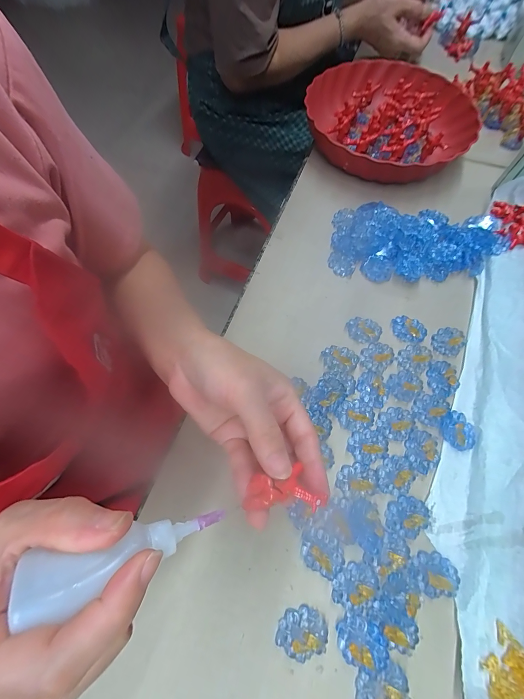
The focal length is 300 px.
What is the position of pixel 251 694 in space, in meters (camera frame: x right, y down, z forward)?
(-0.008, 0.250, 0.218)

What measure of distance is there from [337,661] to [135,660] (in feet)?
0.50

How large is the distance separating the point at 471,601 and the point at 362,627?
0.289 feet

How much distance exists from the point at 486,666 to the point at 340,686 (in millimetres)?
105

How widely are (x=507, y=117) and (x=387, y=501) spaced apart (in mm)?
591

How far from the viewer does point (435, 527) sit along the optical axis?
263mm

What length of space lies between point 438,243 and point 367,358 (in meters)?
0.18

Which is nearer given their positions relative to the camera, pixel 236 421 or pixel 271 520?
pixel 236 421

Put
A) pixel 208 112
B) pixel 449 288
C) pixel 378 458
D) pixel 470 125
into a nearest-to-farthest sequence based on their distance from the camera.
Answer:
pixel 378 458 < pixel 449 288 < pixel 470 125 < pixel 208 112

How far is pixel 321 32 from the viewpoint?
1.682 feet

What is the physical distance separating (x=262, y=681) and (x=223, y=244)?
1352mm

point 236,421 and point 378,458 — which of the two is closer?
point 236,421

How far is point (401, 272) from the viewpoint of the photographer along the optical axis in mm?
358

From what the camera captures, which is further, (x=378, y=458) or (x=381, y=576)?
(x=378, y=458)

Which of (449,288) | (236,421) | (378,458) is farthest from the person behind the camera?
(449,288)

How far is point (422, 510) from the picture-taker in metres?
0.26

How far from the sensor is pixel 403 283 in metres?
0.36

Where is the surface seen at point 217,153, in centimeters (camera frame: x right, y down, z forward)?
(-10.5, -46.2, 70.9)

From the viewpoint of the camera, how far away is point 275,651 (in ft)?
0.75

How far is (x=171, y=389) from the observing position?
213 millimetres

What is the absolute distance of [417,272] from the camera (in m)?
0.36

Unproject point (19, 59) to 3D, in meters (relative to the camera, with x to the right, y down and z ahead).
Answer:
(-0.127, -0.152, 0.158)

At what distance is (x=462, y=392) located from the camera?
310 millimetres
